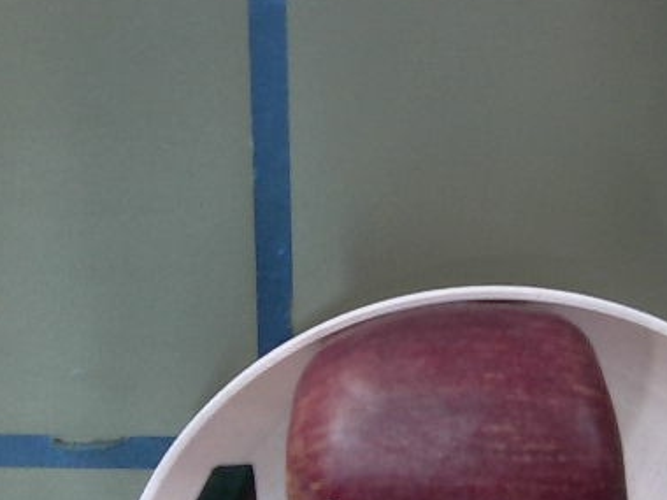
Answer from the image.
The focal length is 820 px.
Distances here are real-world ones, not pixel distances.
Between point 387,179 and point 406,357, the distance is 7.0 centimeters.
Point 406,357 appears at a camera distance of 15.9 centimeters.
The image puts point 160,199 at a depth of 22.6 centimeters.
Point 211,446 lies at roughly 20.8 centimeters from the camera.
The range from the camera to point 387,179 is 21.7 centimeters.
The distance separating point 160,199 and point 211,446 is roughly 6.7 centimeters.
